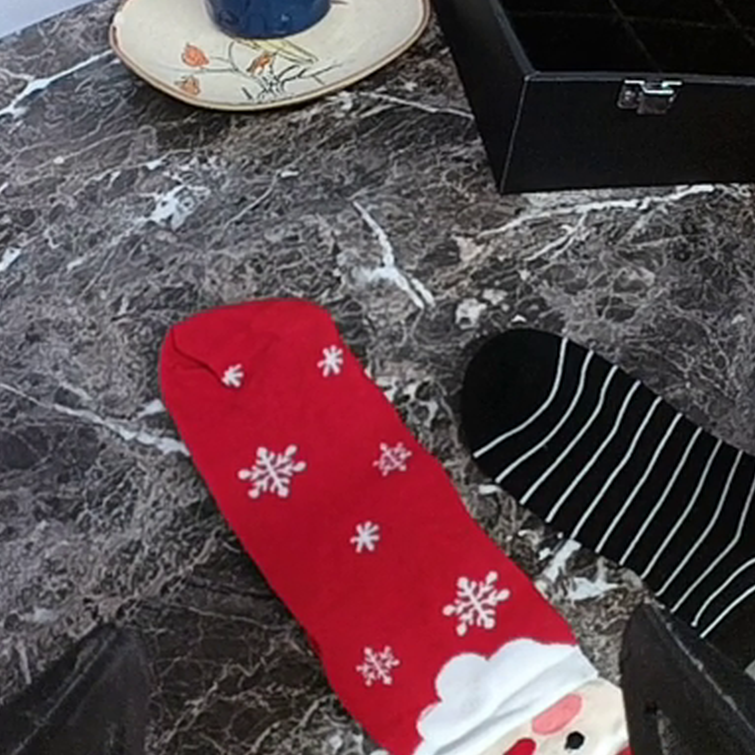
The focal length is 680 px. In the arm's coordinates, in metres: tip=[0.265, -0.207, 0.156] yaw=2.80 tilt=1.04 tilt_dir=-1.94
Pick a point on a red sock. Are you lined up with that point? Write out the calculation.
Red sock: at (462, 673)
Spot straight below the gripper: (368, 692)
Offset right in the image ≈ 0.033 m
Offset up in the image ≈ 0.005 m
Image right, in the arm's axes = (cos(yaw), sin(yaw)) = (cos(2.80), sin(2.80)) = (-0.942, 0.335)
Image up, in the arm's axes = (-sin(yaw), cos(yaw)) = (-0.335, -0.942)
Move = offset right × image right + offset up × image up = 0.033 × (-0.942, 0.335) + 0.005 × (-0.335, -0.942) = (-0.033, 0.006) m
Target = tip + move = (0.265, -0.207) + (-0.033, 0.006) = (0.232, -0.201) m
Distance to move = √((-0.033)² + 0.006²) = 0.034 m
Lined up (within 0.02 m)? 0.034 ≥ 0.02, so no
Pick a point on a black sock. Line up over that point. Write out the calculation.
Black sock: at (734, 539)
Spot straight below the gripper: (368, 692)
Offset right in the image ≈ 0.149 m
Offset up in the image ≈ 0.046 m
Image right, in the arm's axes = (cos(yaw), sin(yaw)) = (cos(2.80), sin(2.80)) = (-0.942, 0.335)
Image up, in the arm's axes = (-sin(yaw), cos(yaw)) = (-0.335, -0.942)
Move = offset right × image right + offset up × image up = 0.149 × (-0.942, 0.335) + 0.046 × (-0.335, -0.942) = (-0.156, 0.007) m
Target = tip + move = (0.265, -0.207) + (-0.156, 0.007) = (0.109, -0.200) m
Distance to move = √((-0.156)² + 0.007²) = 0.156 m
Already lined up (within 0.02 m)? 0.156 ≥ 0.02, so no
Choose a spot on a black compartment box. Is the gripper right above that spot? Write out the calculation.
Black compartment box: at (655, 26)
Spot straight below the gripper: (368, 692)
Offset right in the image ≈ 0.171 m
Offset up in the image ≈ 0.320 m
Image right, in the arm's axes = (cos(yaw), sin(yaw)) = (cos(2.80), sin(2.80)) = (-0.942, 0.335)
Image up, in the arm's axes = (-sin(yaw), cos(yaw)) = (-0.335, -0.942)
Move = offset right × image right + offset up × image up = 0.171 × (-0.942, 0.335) + 0.320 × (-0.335, -0.942) = (-0.268, -0.244) m
Target = tip + move = (0.265, -0.207) + (-0.268, -0.244) = (-0.003, -0.451) m
Distance to move = √((-0.268)² + (-0.244)²) = 0.362 m
Lined up (within 0.02 m)? 0.362 ≥ 0.02, so no
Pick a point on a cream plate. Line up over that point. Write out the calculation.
Cream plate: at (164, 36)
Spot straight below the gripper: (368, 692)
Offset right in the image ≈ -0.126 m
Offset up in the image ≈ 0.362 m
Image right, in the arm's axes = (cos(yaw), sin(yaw)) = (cos(2.80), sin(2.80)) = (-0.942, 0.335)
Image up, in the arm's axes = (-sin(yaw), cos(yaw)) = (-0.335, -0.942)
Move = offset right × image right + offset up × image up = -0.126 × (-0.942, 0.335) + 0.362 × (-0.335, -0.942) = (-0.003, -0.383) m
Target = tip + move = (0.265, -0.207) + (-0.003, -0.383) = (0.262, -0.590) m
Distance to move = √((-0.003)² + (-0.383)²) = 0.383 m
Already lined up (within 0.02 m)? 0.383 ≥ 0.02, so no
